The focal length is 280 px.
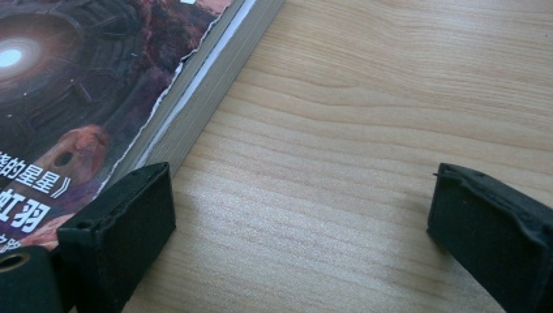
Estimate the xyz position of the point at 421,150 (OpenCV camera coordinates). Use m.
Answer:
(0.057, -0.002, 0.111)

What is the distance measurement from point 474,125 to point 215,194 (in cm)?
10.7

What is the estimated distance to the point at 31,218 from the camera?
0.238ft

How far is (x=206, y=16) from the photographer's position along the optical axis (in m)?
0.108

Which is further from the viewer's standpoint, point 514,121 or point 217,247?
point 514,121

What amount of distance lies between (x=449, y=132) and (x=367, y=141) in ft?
0.113

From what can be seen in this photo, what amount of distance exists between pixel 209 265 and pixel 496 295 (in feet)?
0.254

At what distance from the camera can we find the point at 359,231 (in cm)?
9.7

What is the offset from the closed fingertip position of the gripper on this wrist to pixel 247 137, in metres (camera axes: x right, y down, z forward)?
(-0.020, -0.014, 0.002)

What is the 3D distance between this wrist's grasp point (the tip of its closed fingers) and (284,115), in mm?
25

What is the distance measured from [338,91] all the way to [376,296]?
8.1 centimetres

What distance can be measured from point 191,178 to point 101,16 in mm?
74

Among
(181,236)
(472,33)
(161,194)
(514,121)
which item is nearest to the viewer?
(161,194)

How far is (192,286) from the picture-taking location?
0.292 feet

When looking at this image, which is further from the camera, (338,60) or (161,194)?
(338,60)

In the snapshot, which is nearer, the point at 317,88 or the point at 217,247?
the point at 217,247

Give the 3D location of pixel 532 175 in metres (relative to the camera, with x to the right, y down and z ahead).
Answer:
(0.096, 0.007, 0.106)

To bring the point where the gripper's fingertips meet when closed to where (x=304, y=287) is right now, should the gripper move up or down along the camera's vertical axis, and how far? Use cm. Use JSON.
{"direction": "down", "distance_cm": 3.5}

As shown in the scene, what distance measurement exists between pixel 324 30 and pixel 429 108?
0.209 feet

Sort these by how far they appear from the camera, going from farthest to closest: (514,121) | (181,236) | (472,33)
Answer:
(472,33) → (514,121) → (181,236)

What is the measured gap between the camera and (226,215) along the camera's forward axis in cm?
9.9

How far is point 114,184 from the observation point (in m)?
0.077

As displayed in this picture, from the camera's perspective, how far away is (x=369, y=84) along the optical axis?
4.97 inches

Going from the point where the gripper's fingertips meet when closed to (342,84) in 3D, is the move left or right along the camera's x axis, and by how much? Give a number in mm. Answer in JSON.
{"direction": "right", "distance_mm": 21}

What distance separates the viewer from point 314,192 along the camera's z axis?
10.3 centimetres

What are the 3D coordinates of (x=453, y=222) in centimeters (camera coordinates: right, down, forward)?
(4.8, 1.8, 7.6)

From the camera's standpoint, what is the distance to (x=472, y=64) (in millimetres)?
132
